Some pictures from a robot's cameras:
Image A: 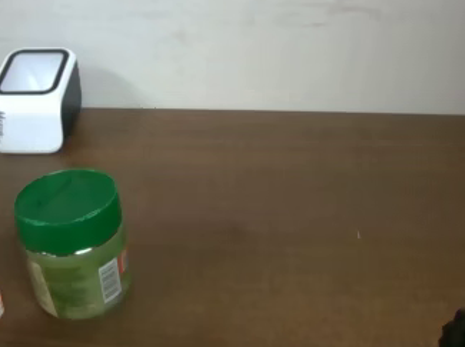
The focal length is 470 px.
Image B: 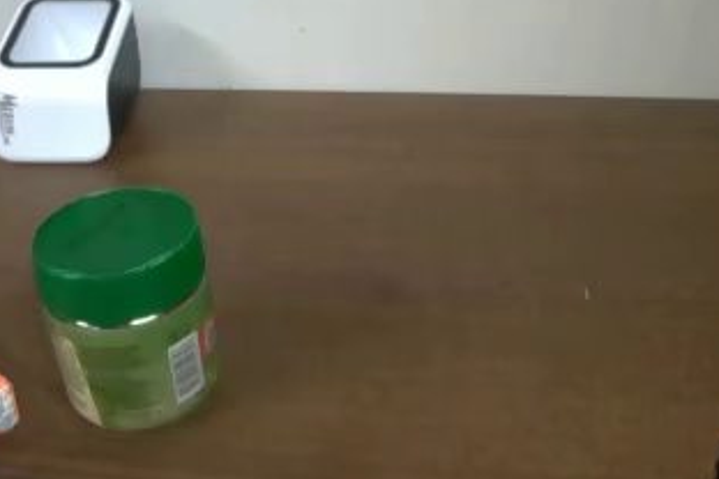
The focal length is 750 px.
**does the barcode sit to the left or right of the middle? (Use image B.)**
Left

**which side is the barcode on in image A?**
Left

